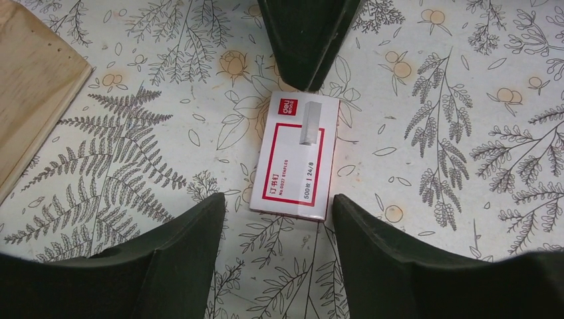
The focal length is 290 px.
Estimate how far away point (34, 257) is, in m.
0.15
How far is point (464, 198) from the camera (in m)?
0.15
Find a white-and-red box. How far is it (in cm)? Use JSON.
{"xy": [292, 179], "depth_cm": 14.7}
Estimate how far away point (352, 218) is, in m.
0.11
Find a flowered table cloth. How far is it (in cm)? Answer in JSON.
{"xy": [445, 81], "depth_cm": 17.1}
